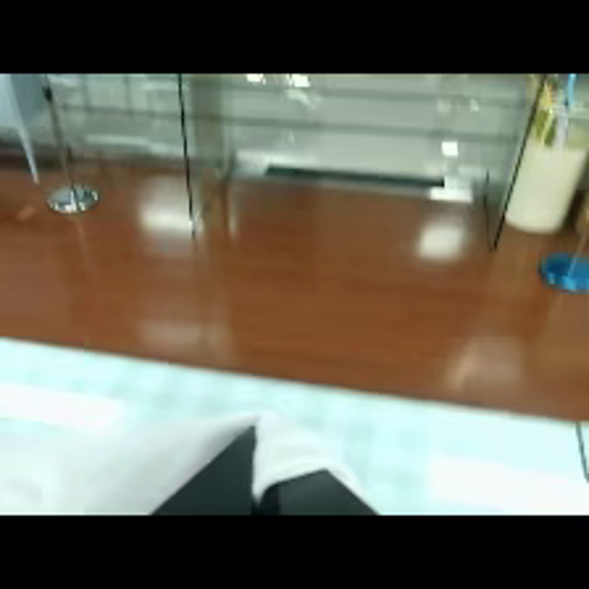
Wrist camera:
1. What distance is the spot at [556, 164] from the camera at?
Estimated at 120.0 cm.
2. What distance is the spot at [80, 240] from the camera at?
Estimated at 130.1 cm.
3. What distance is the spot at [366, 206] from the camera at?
Estimated at 137.7 cm.
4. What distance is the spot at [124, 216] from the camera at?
Estimated at 136.7 cm.
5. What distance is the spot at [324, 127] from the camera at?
Estimated at 141.8 cm.
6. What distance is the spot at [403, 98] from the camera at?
Estimated at 132.5 cm.
